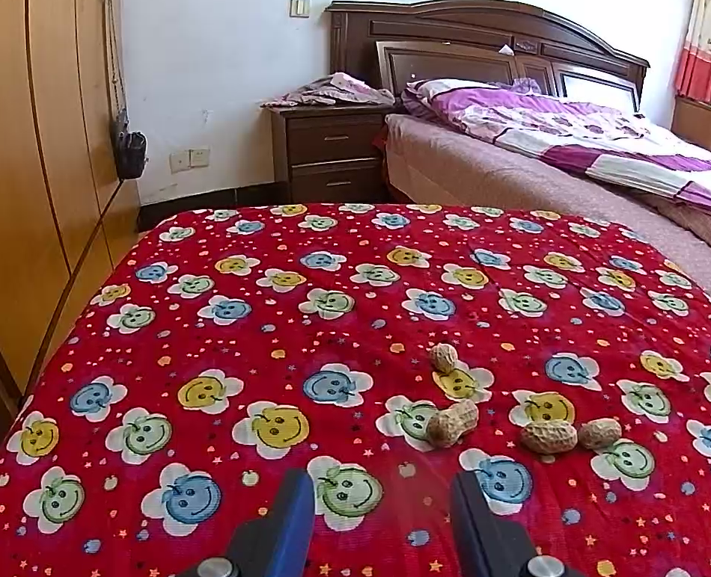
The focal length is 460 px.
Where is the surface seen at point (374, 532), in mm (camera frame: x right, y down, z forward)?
(7, 99, 169)

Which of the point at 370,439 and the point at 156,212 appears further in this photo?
the point at 156,212

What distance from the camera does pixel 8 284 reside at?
542 mm

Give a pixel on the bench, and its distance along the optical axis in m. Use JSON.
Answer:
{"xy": [183, 349], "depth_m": 0.282}

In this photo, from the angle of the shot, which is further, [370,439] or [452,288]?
[452,288]

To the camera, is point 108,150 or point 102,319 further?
point 108,150

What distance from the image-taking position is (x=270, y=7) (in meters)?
1.734

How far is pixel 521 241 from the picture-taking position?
1.424 ft

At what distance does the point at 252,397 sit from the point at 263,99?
195.4cm

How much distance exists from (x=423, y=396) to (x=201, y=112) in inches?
77.32

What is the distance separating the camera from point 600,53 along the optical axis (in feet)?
7.494

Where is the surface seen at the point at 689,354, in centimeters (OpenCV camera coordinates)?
(24.2, 3.9, 26.8)

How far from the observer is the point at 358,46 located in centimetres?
191.5

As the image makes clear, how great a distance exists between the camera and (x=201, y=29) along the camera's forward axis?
1.685 meters

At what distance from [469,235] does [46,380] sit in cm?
38.7

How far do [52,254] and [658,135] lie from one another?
101.62 inches

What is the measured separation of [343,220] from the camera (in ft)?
1.555

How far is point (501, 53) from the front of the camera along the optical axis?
2.069 meters
